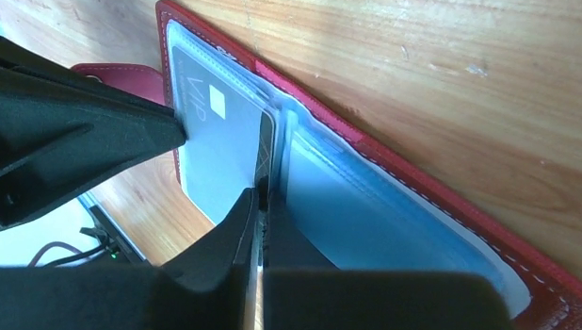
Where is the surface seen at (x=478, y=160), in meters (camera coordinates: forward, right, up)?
(0.086, 0.040, 0.001)

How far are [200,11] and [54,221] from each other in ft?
2.21

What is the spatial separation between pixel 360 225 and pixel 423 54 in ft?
0.17

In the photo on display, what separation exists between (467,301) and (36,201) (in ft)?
0.59

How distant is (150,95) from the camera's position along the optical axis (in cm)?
19.3

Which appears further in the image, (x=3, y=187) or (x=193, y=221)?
(x=193, y=221)

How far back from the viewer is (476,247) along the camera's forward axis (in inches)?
3.62

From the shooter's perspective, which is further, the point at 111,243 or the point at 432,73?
the point at 111,243

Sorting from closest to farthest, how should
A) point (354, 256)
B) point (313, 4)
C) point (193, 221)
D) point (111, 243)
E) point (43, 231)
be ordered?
point (313, 4) → point (354, 256) → point (193, 221) → point (111, 243) → point (43, 231)

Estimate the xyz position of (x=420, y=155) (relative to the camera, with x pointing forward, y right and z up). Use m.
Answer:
(0.097, 0.031, 0.002)

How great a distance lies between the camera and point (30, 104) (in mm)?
140

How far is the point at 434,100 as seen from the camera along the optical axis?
0.09 metres

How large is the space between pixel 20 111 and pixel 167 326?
0.466ft

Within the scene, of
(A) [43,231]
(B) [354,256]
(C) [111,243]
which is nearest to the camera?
(B) [354,256]

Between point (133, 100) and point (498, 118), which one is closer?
point (498, 118)

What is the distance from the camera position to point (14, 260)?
672 millimetres

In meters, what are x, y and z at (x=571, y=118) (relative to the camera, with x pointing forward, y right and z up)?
(0.070, 0.048, 0.008)

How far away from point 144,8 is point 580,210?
16.8 centimetres

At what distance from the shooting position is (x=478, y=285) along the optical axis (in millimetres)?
34

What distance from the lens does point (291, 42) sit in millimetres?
112

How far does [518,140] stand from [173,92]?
133 millimetres

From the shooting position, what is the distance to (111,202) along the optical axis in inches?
16.76

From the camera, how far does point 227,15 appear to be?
12.8cm
